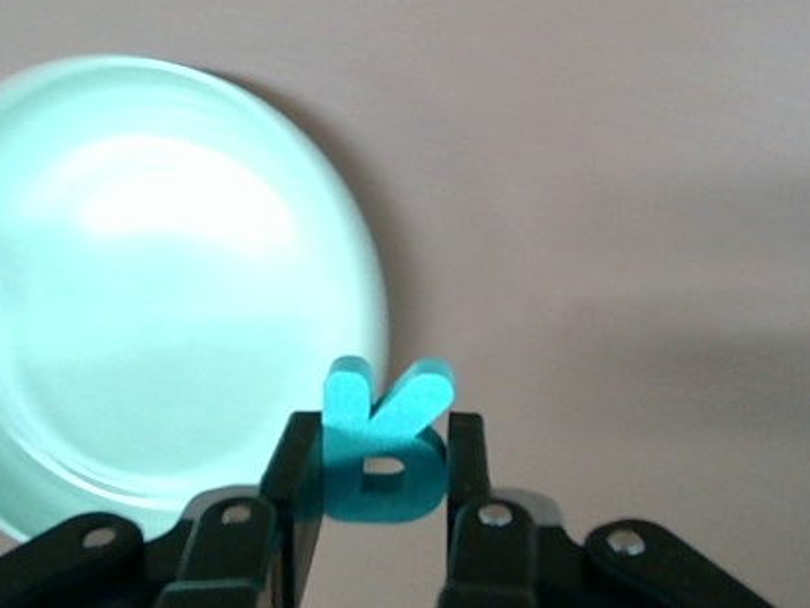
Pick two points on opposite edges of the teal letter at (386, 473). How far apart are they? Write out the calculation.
Physical size ≈ 2.8 cm
Opposite edges: (385, 524), (388, 391)
Size in the image = √((388 − 385)² + (524 − 391)²) = 133 px
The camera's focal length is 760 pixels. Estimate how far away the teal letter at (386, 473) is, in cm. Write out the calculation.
Depth = focal length × physical size / size in the image = 760 × 2.8 / 133 = 16.0 cm
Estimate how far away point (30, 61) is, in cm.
31.7
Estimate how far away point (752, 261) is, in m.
0.283
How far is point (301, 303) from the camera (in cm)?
29.4
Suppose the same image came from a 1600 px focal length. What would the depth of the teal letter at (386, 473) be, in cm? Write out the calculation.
Depth = focal length × physical size / size in the image = 1600 × 2.8 / 133 = 33.7 cm
